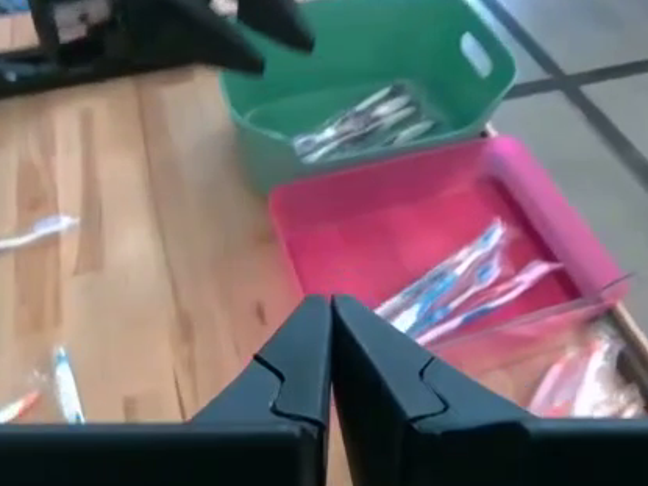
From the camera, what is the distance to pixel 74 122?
0.576 m

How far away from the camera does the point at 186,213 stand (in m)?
0.510

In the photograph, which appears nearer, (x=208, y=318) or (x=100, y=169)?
(x=208, y=318)

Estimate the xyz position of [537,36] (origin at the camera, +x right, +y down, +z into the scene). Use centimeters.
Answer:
(88.6, -85.8, 215.1)

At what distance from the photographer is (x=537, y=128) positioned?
1830 mm

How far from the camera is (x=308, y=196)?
470mm

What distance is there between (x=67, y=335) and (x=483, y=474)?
0.454 metres

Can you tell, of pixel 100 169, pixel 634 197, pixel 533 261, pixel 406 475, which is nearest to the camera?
pixel 406 475

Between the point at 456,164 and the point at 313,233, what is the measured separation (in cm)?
15.8

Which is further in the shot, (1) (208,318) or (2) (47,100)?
(2) (47,100)

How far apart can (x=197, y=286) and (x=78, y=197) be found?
17.1 centimetres

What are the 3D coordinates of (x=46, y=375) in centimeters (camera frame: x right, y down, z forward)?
(-23.0, 11.0, 40.8)

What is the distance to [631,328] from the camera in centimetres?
44.2

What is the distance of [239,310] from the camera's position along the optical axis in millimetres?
453

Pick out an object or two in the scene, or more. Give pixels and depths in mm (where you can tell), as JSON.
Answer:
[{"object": "clear bin", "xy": [576, 378]}, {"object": "pink bin", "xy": [466, 283], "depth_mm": 460}, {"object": "clear bins", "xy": [450, 243]}, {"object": "green bin", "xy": [364, 113], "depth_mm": 583}]

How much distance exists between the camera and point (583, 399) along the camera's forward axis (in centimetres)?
40.4

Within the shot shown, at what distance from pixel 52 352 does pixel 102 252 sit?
0.341 feet

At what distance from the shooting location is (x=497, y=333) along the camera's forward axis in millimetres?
409
